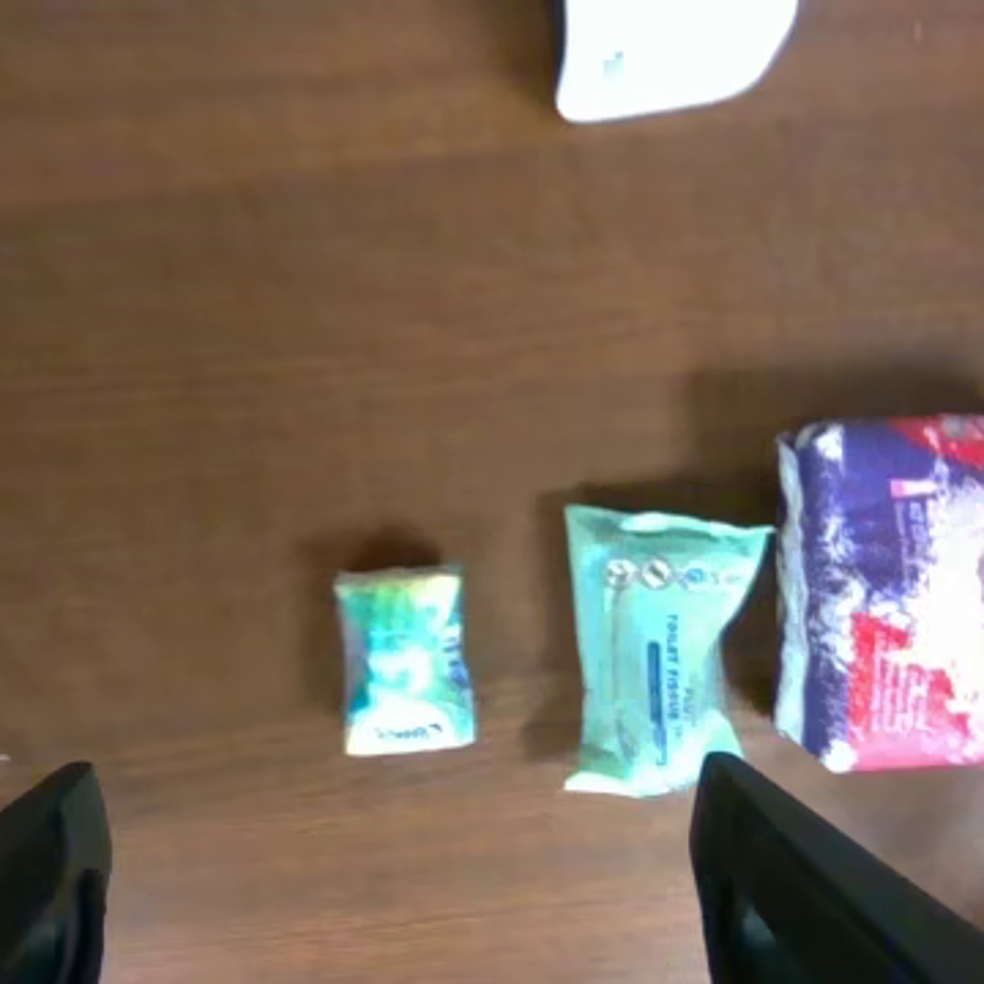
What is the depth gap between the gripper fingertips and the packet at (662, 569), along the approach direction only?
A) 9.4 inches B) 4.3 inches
A) 9.4 inches
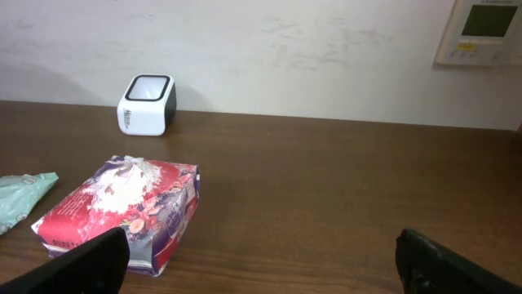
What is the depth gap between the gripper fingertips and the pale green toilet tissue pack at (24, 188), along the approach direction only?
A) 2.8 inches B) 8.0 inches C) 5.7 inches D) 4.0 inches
B) 8.0 inches
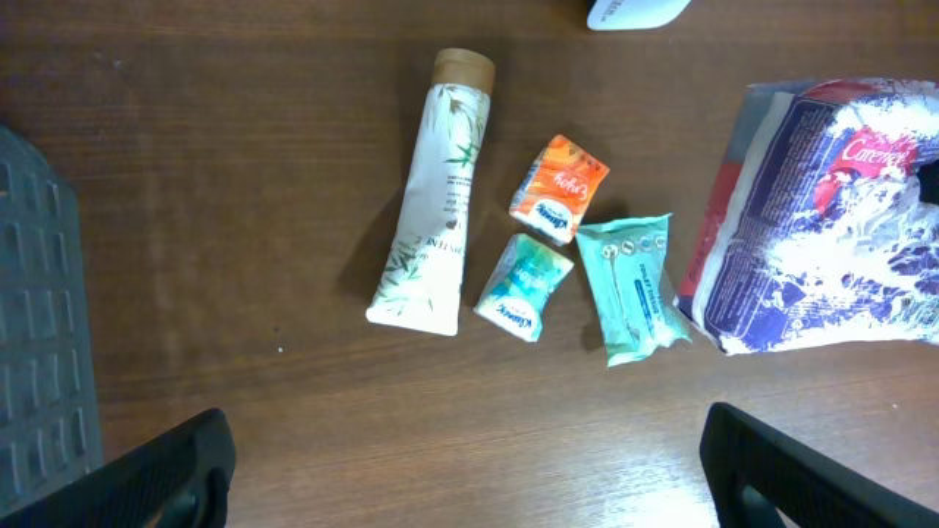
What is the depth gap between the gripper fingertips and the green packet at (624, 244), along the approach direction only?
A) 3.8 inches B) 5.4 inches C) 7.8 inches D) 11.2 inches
D) 11.2 inches
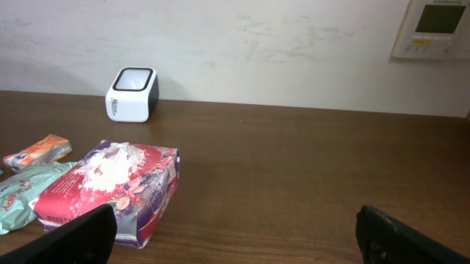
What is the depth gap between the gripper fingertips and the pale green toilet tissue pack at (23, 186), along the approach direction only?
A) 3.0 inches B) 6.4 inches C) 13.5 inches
B) 6.4 inches
